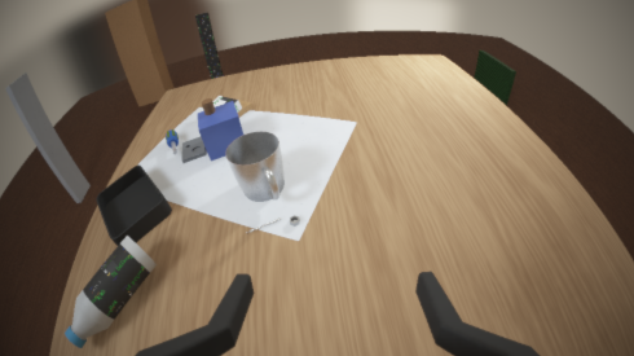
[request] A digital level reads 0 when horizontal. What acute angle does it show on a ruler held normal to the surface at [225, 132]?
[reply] 0°
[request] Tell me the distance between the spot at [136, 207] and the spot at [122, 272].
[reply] 17.4 cm
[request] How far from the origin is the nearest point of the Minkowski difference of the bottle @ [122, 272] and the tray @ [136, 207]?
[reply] 2.8 cm
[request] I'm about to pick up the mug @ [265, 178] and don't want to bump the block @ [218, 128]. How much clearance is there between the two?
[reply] 7.6 cm
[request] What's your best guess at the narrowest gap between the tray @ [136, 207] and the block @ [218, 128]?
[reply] 11.0 cm
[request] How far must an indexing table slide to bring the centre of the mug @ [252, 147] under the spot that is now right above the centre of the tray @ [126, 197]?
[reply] 24.3 cm
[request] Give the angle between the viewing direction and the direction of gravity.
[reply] 47°
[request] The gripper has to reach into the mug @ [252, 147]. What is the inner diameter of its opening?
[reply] 7.5 cm
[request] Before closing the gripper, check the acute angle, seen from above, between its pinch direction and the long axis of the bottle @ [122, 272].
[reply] 63°
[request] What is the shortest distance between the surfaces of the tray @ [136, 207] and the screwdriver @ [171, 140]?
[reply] 6.7 cm
